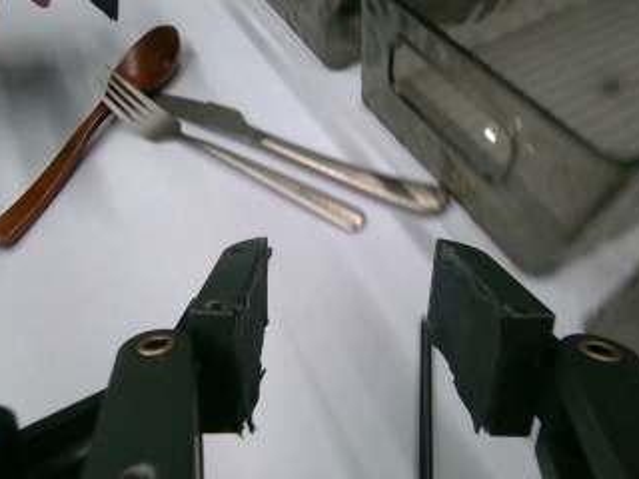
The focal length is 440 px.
range pixel (258,34) to pixel (496,408) (metres) = 0.311
further back: pixel (362,394) or pixel (258,34) = pixel (258,34)
pixel (622,368) depth value (metres) = 0.065
greater camera distance (pixel (204,222), pixel (530,126)) = pixel (204,222)
nearer of pixel (372,24) and pixel (496,408) = pixel (496,408)
